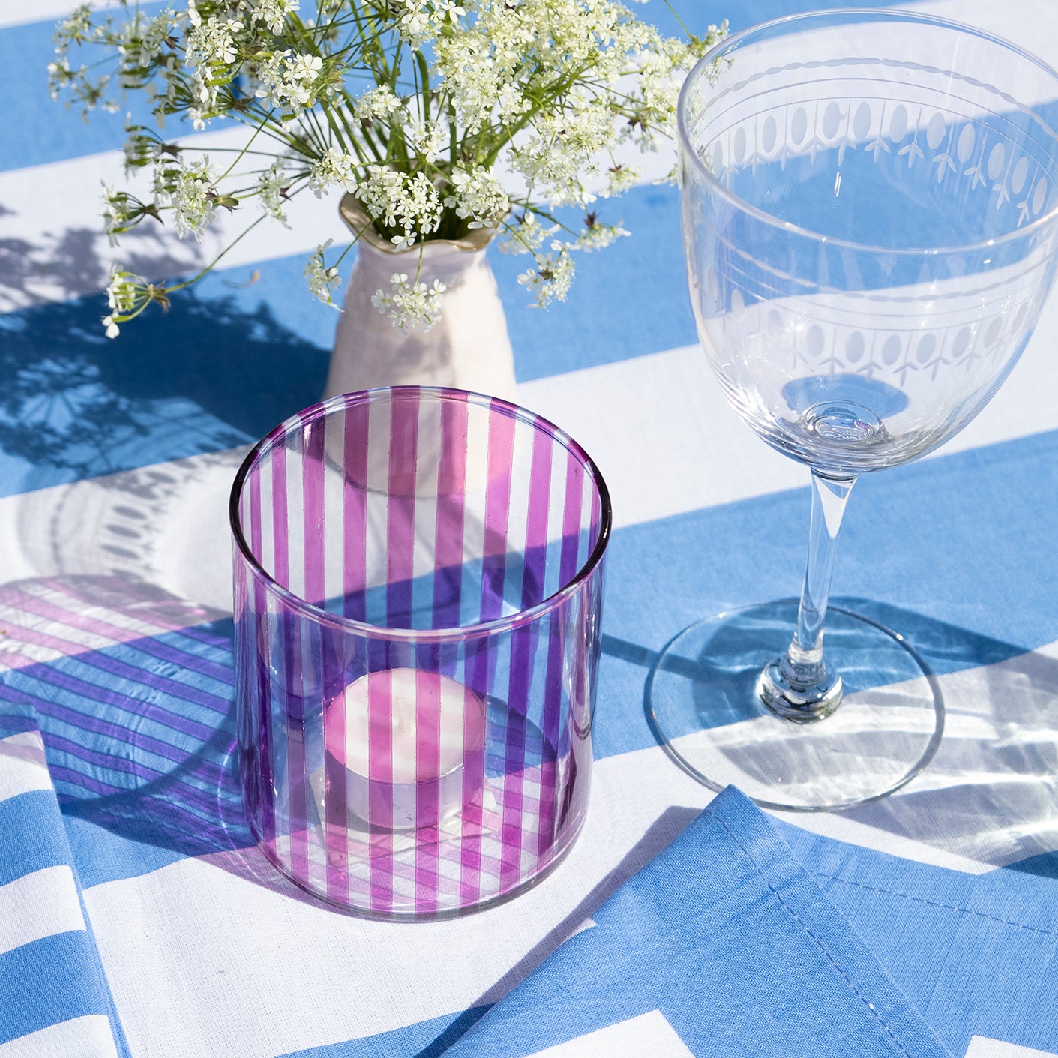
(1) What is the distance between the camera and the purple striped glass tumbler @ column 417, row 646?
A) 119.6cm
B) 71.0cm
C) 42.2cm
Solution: B)
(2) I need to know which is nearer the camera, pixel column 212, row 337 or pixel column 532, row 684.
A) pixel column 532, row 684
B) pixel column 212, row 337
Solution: A)
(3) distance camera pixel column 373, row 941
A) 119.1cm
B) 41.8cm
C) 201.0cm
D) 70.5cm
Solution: D)
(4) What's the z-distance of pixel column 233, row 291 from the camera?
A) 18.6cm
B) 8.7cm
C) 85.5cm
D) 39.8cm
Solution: C)
